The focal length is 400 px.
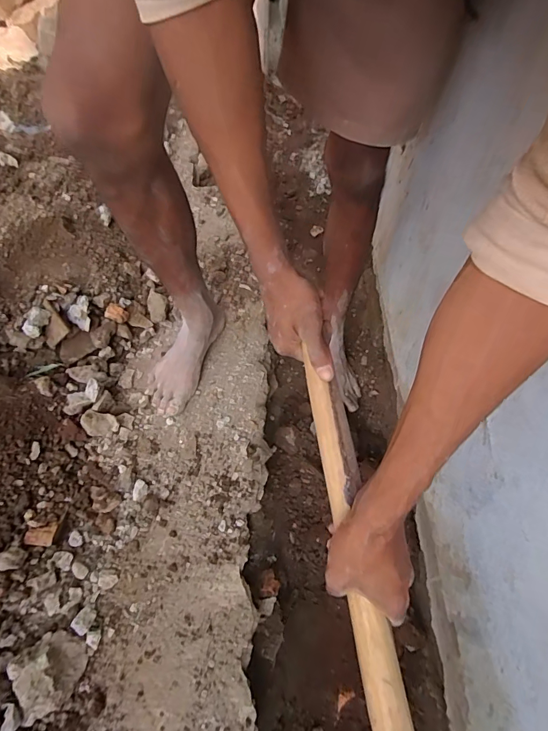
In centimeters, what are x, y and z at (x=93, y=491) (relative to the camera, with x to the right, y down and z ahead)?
(-30.4, 21.3, 68.3)

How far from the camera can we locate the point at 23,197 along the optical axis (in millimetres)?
802

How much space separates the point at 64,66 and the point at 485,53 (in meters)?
0.445

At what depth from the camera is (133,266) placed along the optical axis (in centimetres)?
84.3

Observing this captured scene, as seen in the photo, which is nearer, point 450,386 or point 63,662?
point 450,386

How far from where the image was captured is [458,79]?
1.704 ft

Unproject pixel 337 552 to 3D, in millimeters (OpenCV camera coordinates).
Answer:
(56, 165, 360)

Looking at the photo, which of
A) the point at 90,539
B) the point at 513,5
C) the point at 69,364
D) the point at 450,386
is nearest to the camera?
the point at 450,386

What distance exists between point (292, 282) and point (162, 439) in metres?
0.447

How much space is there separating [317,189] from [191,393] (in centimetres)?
86.4

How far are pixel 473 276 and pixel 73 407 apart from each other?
65.2cm

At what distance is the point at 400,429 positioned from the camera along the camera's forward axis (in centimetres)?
32.7

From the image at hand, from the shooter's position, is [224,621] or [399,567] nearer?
[399,567]

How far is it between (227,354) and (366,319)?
0.401m

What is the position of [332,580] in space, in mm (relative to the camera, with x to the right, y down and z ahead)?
(53, 194, 367)

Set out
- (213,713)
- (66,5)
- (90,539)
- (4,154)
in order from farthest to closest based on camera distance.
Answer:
(4,154)
(90,539)
(213,713)
(66,5)

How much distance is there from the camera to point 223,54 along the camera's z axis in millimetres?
311

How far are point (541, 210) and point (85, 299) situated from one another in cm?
71.6

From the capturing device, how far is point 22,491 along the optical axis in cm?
63.4

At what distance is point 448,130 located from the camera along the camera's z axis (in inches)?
21.56

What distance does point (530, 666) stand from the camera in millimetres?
392

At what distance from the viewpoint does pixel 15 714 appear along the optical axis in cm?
51.5
